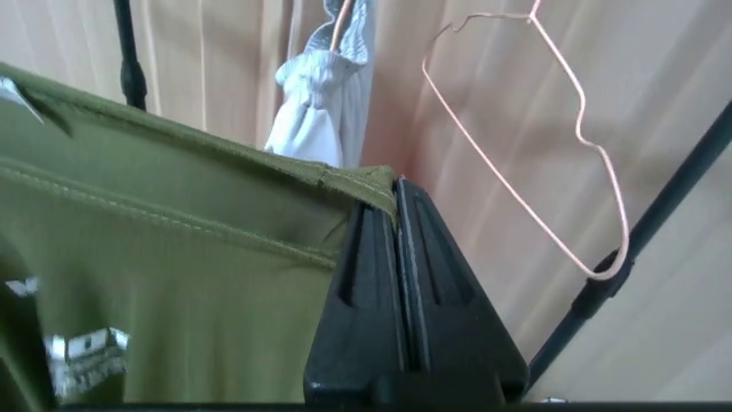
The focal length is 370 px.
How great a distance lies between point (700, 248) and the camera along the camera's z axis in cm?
65.2

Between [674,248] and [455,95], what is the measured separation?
489mm

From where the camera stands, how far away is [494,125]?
0.634 meters

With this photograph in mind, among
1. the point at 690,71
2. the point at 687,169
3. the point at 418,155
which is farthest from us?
the point at 418,155

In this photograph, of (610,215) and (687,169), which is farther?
(610,215)

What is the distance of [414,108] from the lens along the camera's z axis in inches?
26.07

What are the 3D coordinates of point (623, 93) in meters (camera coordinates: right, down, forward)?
(0.390, -0.168, 0.549)

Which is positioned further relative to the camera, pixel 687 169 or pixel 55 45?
pixel 55 45

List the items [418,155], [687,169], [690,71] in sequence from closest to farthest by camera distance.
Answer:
[687,169] → [690,71] → [418,155]

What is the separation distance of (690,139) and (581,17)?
0.850 feet

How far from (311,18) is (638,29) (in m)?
0.484

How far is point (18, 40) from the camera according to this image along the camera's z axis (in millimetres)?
823

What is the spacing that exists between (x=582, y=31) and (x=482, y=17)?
143mm

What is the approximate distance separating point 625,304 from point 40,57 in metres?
1.386

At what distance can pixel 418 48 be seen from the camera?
60.5 centimetres

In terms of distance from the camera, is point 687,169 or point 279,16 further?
point 279,16

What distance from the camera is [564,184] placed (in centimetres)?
65.0

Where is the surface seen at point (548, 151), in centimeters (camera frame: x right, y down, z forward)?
(31.5, -9.2, 63.0)

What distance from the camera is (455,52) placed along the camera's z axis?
0.593 m

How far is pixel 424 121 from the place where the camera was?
2.203ft

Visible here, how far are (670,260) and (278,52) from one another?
0.816 meters

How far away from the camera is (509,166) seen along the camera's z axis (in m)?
0.667

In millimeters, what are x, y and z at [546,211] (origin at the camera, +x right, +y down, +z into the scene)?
(339, 10, 687)
